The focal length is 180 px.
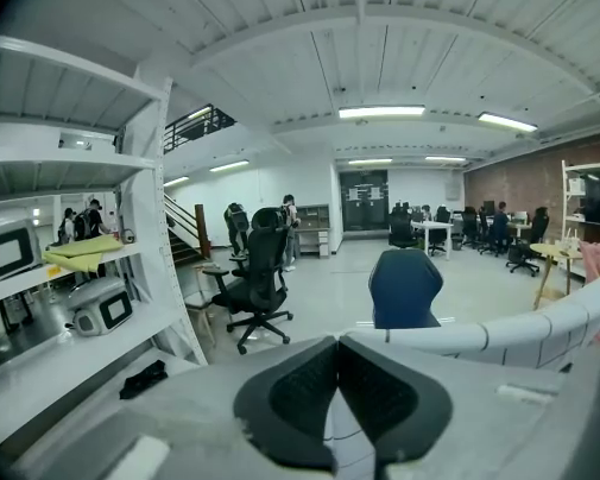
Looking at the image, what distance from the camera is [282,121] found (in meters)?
2.996

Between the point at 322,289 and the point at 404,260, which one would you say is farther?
the point at 322,289

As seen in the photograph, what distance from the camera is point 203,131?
3.740 m

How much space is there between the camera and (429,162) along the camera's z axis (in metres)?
4.118

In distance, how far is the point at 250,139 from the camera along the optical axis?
3.668 metres

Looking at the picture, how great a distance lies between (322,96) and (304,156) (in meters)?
2.064

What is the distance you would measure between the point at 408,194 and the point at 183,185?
680.1 centimetres

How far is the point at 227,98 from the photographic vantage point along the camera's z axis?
2.054m

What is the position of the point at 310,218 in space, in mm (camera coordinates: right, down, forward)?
(258, -546, 4412)

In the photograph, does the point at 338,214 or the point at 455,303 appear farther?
the point at 338,214

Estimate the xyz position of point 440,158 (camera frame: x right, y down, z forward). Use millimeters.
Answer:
(3768, -2321, 3759)

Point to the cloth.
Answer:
[541, 328]

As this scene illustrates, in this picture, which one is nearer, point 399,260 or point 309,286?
point 399,260

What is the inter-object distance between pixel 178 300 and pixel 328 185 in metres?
3.913

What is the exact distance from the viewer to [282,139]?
3.733 m

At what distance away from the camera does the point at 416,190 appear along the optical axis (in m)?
4.368

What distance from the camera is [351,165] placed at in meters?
4.891

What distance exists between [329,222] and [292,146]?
2.094 m
